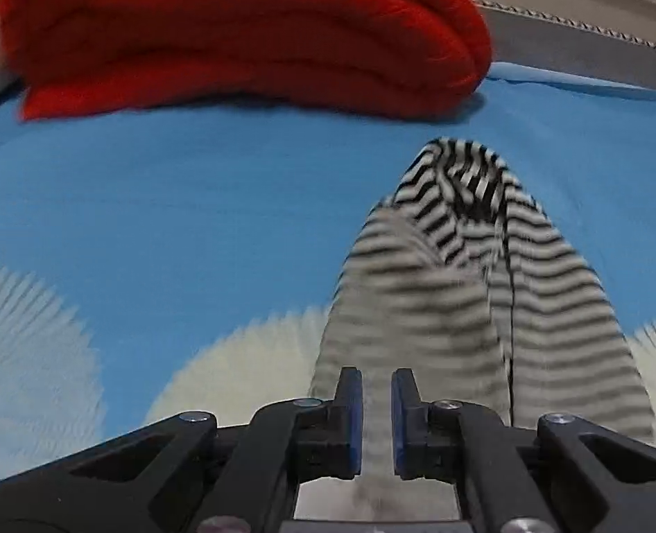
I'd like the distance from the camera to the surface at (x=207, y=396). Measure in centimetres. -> 33.8 centimetres
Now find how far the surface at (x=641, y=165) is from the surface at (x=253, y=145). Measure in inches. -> 19.1 inches
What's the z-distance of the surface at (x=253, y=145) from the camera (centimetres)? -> 52.6 centimetres
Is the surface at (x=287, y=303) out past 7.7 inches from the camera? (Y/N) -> Y
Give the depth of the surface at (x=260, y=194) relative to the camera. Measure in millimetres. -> 478 millimetres
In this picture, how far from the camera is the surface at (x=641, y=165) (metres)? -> 0.573 metres
